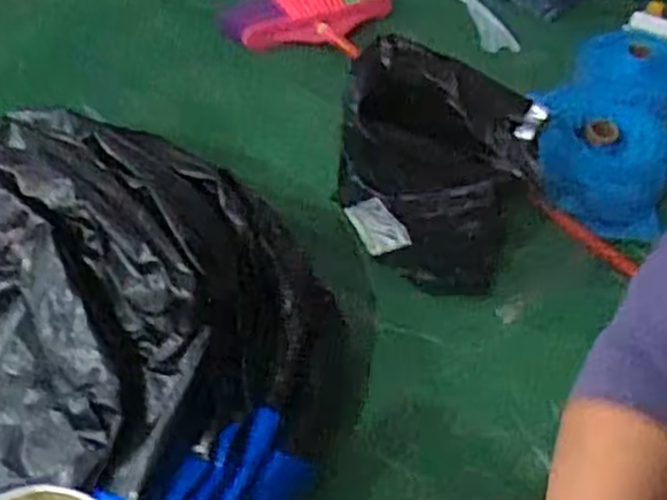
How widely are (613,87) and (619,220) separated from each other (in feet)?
0.93

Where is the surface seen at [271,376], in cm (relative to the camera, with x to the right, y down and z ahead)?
(-7.1, 14.4, 90.9)

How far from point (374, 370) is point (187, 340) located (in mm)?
288

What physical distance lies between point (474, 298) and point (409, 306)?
0.344ft

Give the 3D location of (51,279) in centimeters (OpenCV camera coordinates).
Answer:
(-30.2, 3.2, 85.2)

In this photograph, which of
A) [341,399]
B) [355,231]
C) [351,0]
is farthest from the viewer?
[351,0]

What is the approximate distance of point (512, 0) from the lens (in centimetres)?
177.9

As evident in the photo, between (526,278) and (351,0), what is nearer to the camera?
(526,278)

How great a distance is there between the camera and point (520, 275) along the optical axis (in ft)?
4.01

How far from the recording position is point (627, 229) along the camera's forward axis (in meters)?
1.28

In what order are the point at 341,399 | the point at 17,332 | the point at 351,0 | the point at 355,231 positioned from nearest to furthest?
the point at 17,332 < the point at 341,399 < the point at 355,231 < the point at 351,0

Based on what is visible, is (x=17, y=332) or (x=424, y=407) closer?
(x=17, y=332)

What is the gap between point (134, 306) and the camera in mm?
855

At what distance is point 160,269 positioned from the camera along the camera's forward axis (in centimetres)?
83.2

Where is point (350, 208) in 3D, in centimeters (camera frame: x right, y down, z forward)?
(2.5, -5.9, 114.8)

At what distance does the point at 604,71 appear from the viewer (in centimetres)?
144.5

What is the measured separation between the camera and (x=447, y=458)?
0.97 metres

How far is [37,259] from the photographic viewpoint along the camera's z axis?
0.86 meters

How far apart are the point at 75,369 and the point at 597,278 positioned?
2.689ft

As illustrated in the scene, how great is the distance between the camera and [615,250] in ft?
4.18

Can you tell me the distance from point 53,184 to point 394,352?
1.594 feet

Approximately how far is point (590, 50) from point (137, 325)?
1.05 meters
